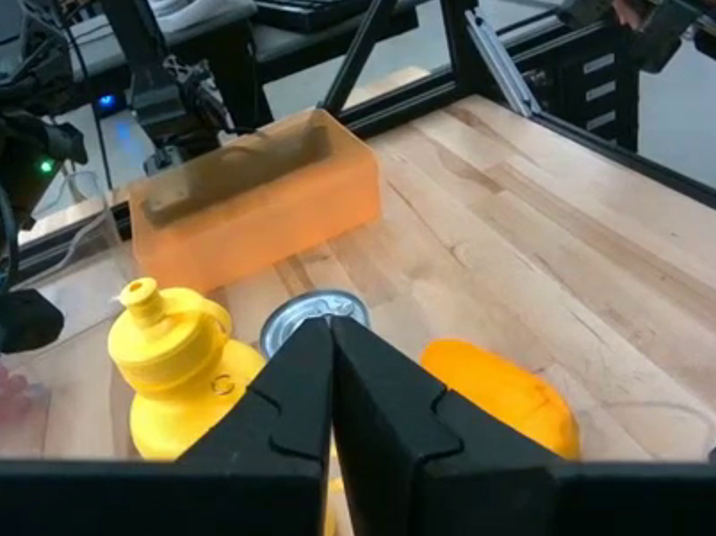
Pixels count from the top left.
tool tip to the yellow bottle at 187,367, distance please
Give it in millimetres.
146
